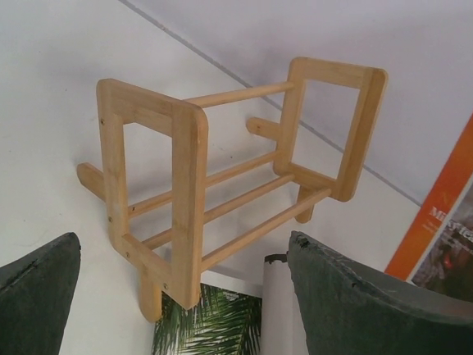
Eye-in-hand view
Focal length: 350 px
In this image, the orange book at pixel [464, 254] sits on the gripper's right.
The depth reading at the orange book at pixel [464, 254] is 31.2 centimeters.
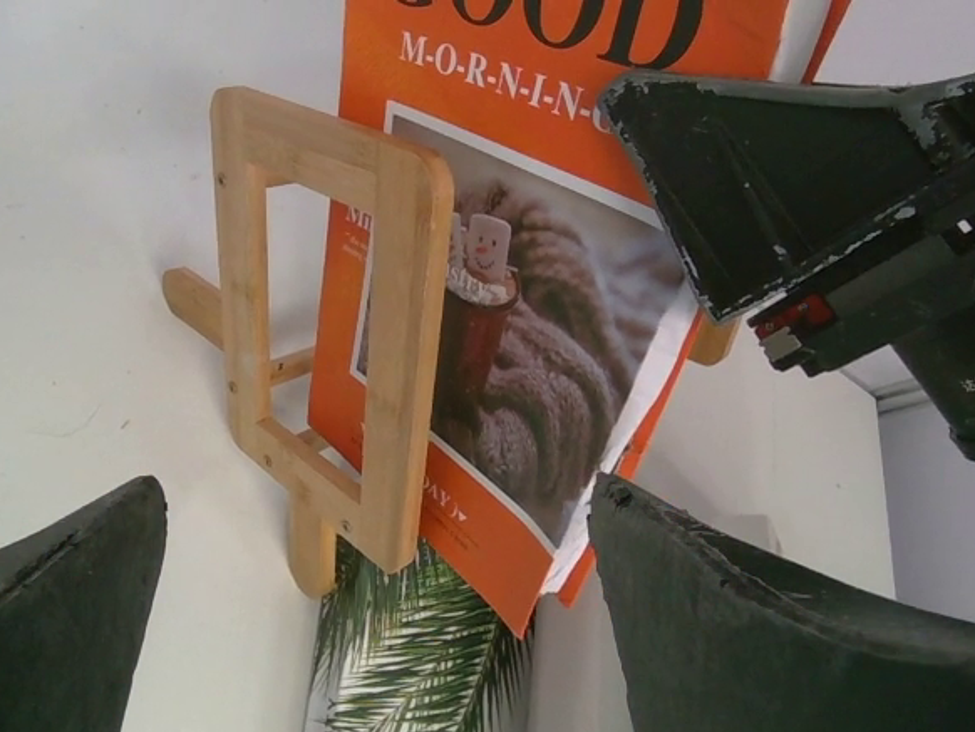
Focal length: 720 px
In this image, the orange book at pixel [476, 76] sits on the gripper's right.
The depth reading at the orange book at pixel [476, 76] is 25.1 centimeters.
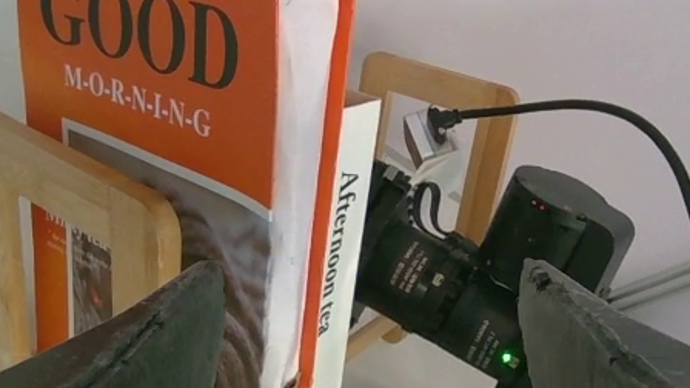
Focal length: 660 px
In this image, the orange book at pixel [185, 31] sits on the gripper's left.
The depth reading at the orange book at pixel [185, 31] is 23.0 centimeters.
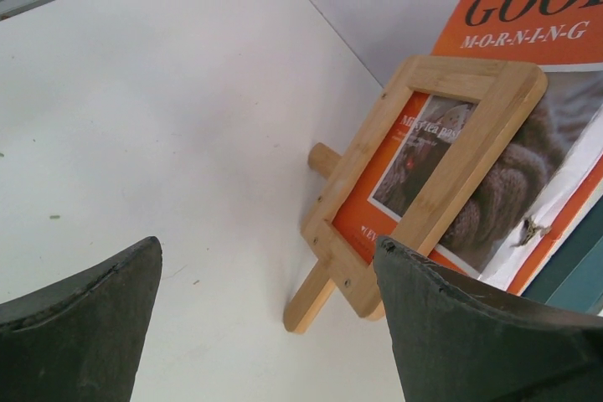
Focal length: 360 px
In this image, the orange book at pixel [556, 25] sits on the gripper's right.
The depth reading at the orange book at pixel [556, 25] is 22.1 centimeters.
